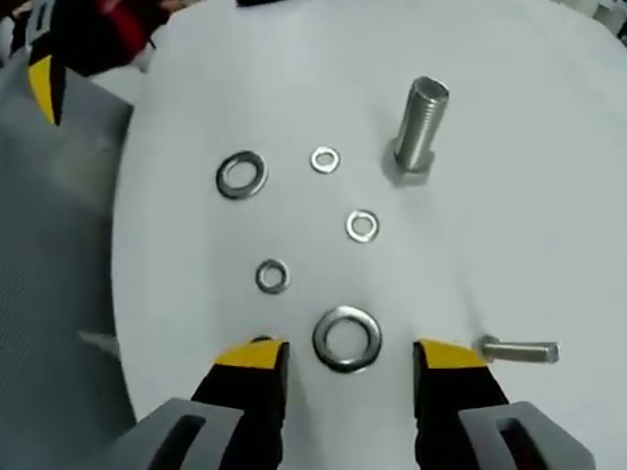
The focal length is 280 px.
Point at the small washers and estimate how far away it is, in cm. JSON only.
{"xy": [362, 225], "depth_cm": 15.8}
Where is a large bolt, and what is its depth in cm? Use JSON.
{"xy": [418, 127], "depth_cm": 12.7}
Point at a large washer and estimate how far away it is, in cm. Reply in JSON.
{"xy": [319, 339], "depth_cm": 13.5}
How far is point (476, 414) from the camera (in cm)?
5.4
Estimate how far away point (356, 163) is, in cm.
17.4
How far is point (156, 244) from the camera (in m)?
0.158
